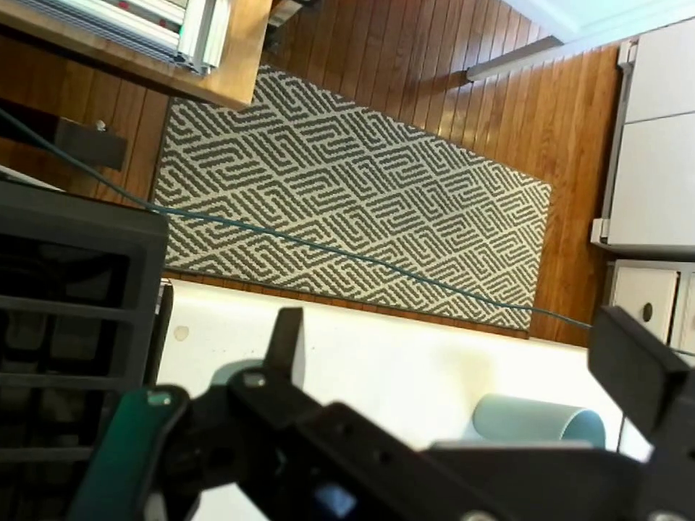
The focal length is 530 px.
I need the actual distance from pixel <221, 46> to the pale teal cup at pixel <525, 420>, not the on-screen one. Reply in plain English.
roughly 1.6 feet
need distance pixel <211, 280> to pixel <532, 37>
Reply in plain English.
My estimate is 5.5 feet.
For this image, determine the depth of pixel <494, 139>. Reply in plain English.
Estimated at 7.1 feet.
